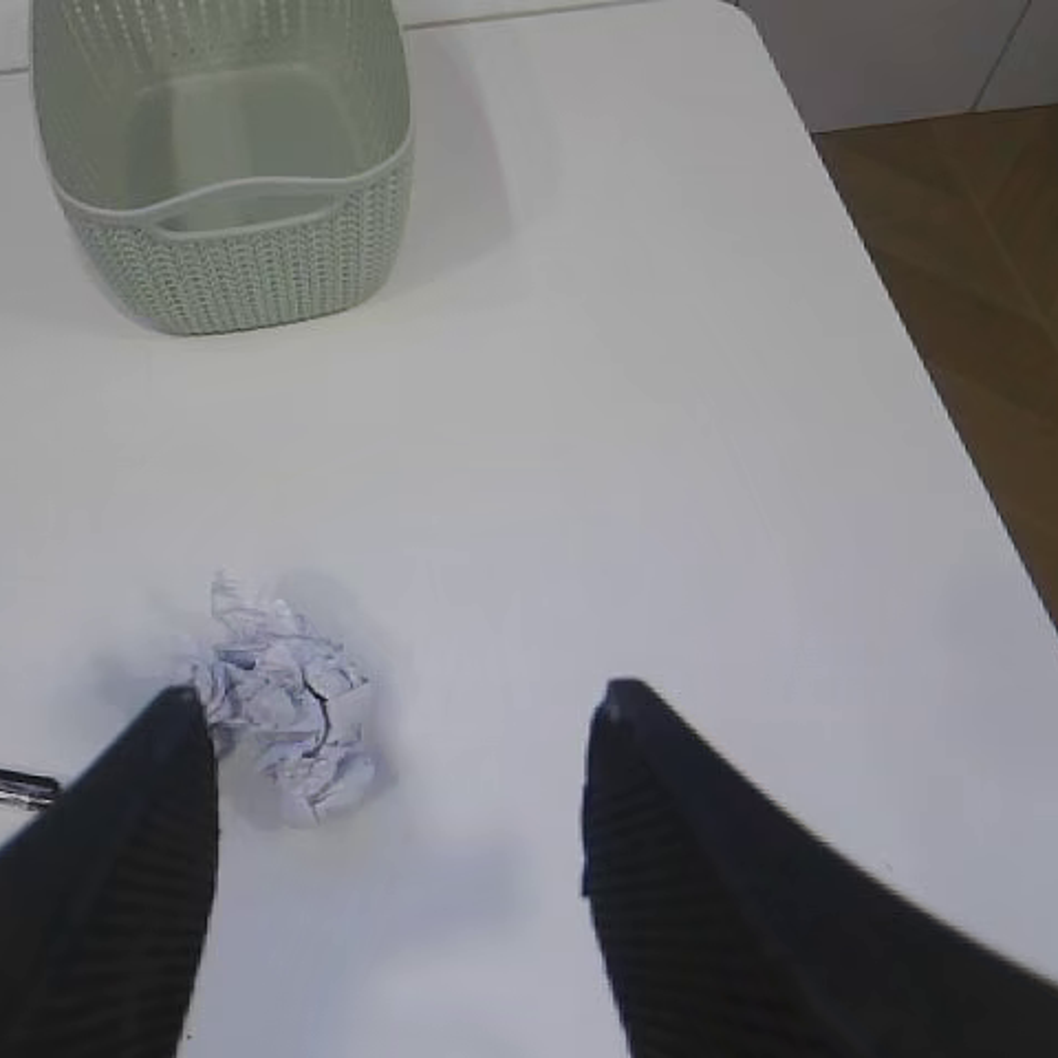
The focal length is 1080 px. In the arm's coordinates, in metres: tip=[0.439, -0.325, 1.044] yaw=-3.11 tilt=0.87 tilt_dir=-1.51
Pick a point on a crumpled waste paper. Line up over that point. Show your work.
Crumpled waste paper: at (285, 699)
Where the gripper would land: (404, 905)
Gap right in the picture: about -0.038 m
Gap up in the picture: about 0.062 m
Picture right, in the arm's axes = (cos(yaw), sin(yaw)) = (cos(-3.11), sin(-3.11)) = (-1.000, -0.032)
Picture up, in the arm's axes = (-sin(yaw), cos(yaw)) = (0.032, -1.000)
Move = gap right * picture right + gap up * picture up = -0.038 * (-1.000, -0.032) + 0.062 * (0.032, -1.000) = (0.040, -0.061) m
Goal = tip + move = (0.439, -0.325) + (0.040, -0.061) = (0.479, -0.386) m
Distance to move = sqrt(0.040^2 + (-0.061)^2) = 0.073 m
Lined up before moving (within 0.02 m)? 0.073 >= 0.02, so no
